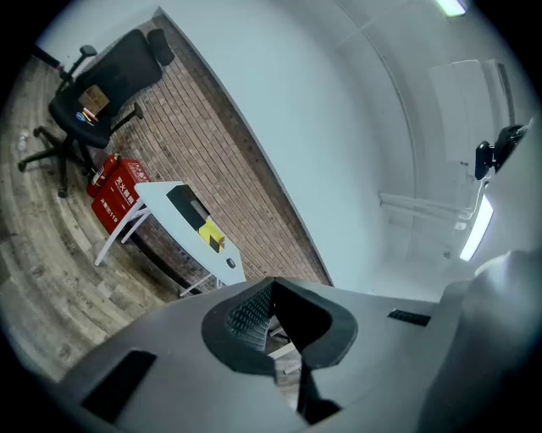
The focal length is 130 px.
> The table at (x=156, y=195) to the black box at (x=186, y=203), how far?
Options: 7.1 centimeters | 15.2 centimeters | 32.7 centimeters
15.2 centimeters
> Depth check: which is nearer the camera, the black box at (x=186, y=203) or the spot at (x=361, y=253)?
Options: the black box at (x=186, y=203) | the spot at (x=361, y=253)
the black box at (x=186, y=203)
> Could you estimate how far the spot at (x=364, y=228) is from the camera?
Options: 112.0 centimeters | 56.4 centimeters | 79.4 centimeters | 157.8 centimeters
157.8 centimeters
> Along the viewing direction, how far away is the table at (x=156, y=195)?
Options: 91.8 centimeters | 20.8 centimeters | 43.7 centimeters | 192.5 centimeters
43.7 centimeters
> What's the range from the camera to the spot at (x=284, y=248)?
Options: 199.1 centimeters | 134.6 centimeters | 91.0 centimeters
134.6 centimeters
> From the camera, how far is the spot at (x=200, y=120)?
Options: 37.2 centimeters | 17.9 centimeters | 77.4 centimeters
77.4 centimeters
> Which one is deeper in the image, the spot at (x=292, y=143) or the spot at (x=351, y=267)?
Options: the spot at (x=351, y=267) | the spot at (x=292, y=143)
the spot at (x=351, y=267)
> How far away does the spot at (x=172, y=229) sit from the point where this was shot?
Options: 71.9 centimeters | 43.2 centimeters
43.2 centimeters
